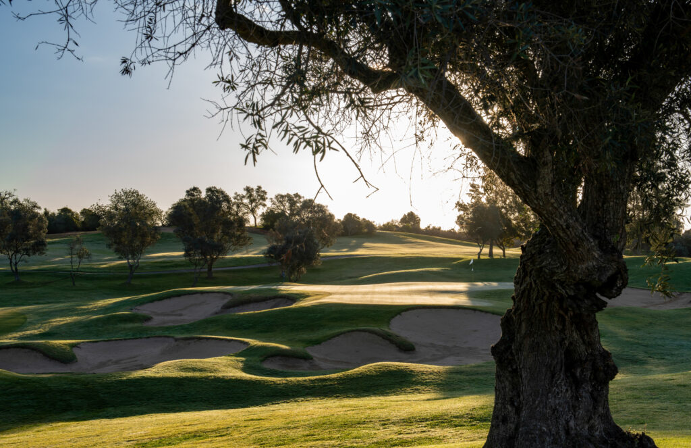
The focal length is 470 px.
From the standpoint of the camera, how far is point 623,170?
5.52 m

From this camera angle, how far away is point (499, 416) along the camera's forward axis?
645 cm

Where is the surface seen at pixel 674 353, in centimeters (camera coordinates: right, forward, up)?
(1288, 1825, -505)

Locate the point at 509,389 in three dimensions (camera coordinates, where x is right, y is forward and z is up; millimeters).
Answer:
(2249, 6379, -2263)

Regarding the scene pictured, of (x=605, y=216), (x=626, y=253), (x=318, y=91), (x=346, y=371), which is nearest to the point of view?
(x=318, y=91)

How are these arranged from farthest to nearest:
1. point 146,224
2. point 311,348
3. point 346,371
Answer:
point 146,224
point 311,348
point 346,371

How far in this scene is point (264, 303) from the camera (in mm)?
29516

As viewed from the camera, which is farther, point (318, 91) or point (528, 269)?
point (528, 269)

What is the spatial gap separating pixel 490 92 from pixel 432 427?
6.78 meters

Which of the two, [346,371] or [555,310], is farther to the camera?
[346,371]

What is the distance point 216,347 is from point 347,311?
23.6ft

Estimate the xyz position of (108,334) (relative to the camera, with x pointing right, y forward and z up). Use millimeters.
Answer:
(-11913, 23406, -5558)

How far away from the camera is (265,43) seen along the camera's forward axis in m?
5.67

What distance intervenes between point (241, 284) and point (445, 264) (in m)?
25.2

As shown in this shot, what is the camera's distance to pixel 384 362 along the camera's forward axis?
16297 millimetres

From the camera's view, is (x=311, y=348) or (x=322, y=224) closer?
(x=311, y=348)

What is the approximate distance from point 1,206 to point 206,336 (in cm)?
6566

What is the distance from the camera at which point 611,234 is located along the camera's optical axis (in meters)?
5.86

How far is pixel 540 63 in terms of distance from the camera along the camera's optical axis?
5074mm

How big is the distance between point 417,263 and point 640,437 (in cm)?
5518

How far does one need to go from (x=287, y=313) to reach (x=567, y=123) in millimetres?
21106

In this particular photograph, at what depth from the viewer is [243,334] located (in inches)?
882

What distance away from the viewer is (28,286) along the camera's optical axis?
4819 cm
